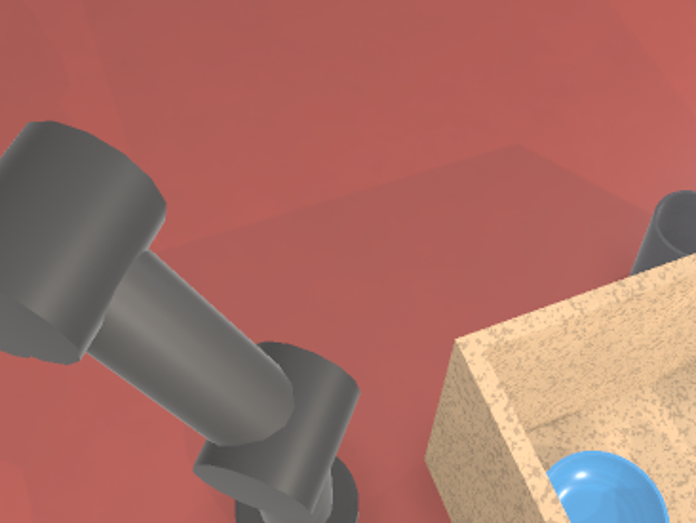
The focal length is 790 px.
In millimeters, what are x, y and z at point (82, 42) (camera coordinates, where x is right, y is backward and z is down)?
(-278, -868, -230)

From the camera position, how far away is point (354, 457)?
24.64 inches

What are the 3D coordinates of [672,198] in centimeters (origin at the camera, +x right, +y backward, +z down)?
(26.8, -63.7, -5.2)

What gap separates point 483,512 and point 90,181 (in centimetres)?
32.0

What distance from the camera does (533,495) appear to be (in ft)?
1.280

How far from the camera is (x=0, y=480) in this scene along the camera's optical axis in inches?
24.42

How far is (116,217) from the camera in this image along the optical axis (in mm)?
326

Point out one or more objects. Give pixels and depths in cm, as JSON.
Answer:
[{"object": "bowl", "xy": [613, 514], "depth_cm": 59.2}]

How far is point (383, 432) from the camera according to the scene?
2.088 ft

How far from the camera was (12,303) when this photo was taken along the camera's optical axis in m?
0.298

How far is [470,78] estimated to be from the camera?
0.842 m

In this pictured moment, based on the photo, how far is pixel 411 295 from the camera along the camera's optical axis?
0.704 m
